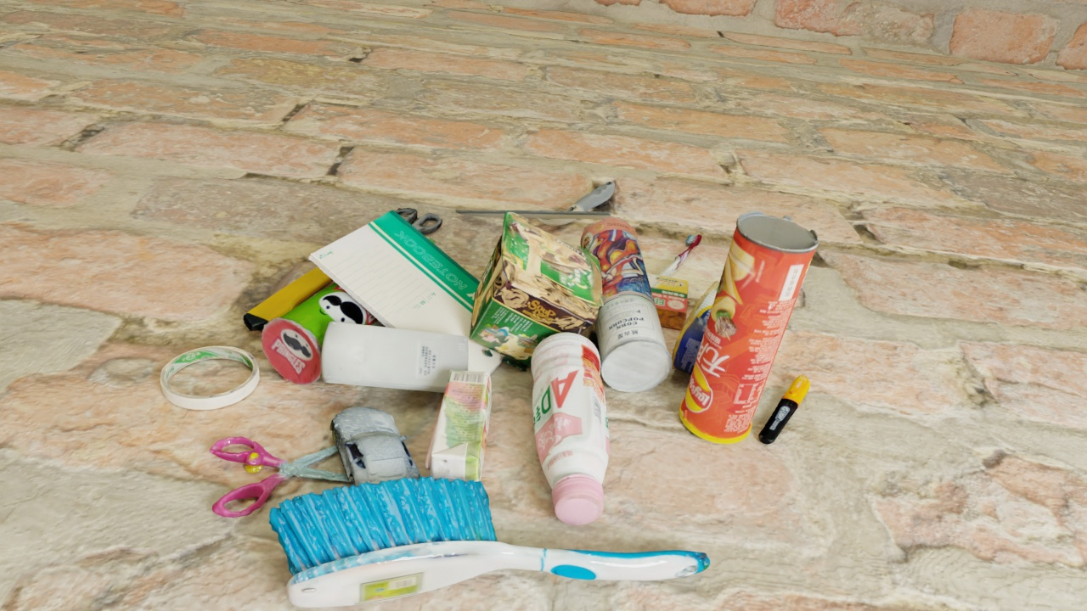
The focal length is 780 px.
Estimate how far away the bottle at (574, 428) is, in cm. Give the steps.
Edges: (563, 332), (578, 525)
True span across the line of sight ≈ 17.1 cm
Span in the image = √((578 − 563)² + (525 − 332)²) = 194 px
Depth = focal length × true span / span in the image = 780 × 17.1 / 194 = 68.8 cm
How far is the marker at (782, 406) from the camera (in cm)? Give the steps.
Edges: (807, 377), (762, 443)
True span across the line of sight ≈ 8.0 cm
Span in the image = √((807 − 762)² + (443 − 377)²) = 80 px
Depth = focal length × true span / span in the image = 780 × 8.0 / 80 = 78.0 cm
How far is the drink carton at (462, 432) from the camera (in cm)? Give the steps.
Edges: (467, 371), (452, 479)
True span across the line of sight ≈ 9.4 cm
Span in the image = √((467 − 452)² + (479 − 371)²) = 109 px
Depth = focal length × true span / span in the image = 780 × 9.4 / 109 = 67.3 cm
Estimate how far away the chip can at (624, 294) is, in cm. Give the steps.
Edges: (612, 217), (640, 391)
True span across the line of sight ≈ 19.3 cm
Span in the image = √((640 − 612)² + (391 − 217)²) = 176 px
Depth = focal length × true span / span in the image = 780 × 19.3 / 176 = 85.5 cm
